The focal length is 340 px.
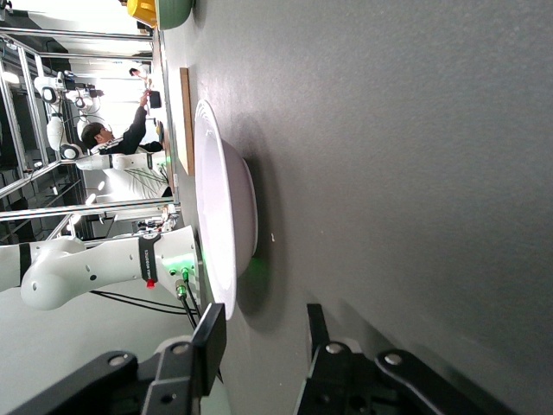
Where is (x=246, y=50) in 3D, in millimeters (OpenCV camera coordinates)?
(-27, -134, 281)

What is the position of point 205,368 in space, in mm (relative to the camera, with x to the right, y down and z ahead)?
(-28, 62, 128)

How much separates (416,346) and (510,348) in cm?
3.9

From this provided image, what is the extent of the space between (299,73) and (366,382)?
0.159 metres

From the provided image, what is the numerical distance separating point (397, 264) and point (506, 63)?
0.075 metres

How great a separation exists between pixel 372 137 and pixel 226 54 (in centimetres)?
27.0

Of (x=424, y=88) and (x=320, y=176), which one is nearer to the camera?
(x=424, y=88)

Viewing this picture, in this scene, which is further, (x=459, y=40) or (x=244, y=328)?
(x=244, y=328)

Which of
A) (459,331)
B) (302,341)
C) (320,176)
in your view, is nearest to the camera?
(459,331)

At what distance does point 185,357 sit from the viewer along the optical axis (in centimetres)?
11.2

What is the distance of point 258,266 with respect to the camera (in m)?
0.319

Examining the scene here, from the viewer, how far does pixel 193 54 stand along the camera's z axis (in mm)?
580

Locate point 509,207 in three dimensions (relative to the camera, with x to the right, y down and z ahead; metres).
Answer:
(0.059, 0.000, 0.085)

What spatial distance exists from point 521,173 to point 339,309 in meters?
0.118

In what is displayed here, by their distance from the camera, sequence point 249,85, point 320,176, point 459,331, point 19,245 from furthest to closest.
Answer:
point 19,245 > point 249,85 > point 320,176 > point 459,331

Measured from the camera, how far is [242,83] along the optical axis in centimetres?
30.2

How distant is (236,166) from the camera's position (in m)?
0.283

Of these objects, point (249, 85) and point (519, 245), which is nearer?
point (519, 245)

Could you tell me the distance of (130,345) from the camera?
83.1cm

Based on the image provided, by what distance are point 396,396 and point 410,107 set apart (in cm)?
9.2

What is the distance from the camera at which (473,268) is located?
0.097 metres

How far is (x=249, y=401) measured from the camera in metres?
0.435

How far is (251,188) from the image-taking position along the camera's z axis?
0.299m
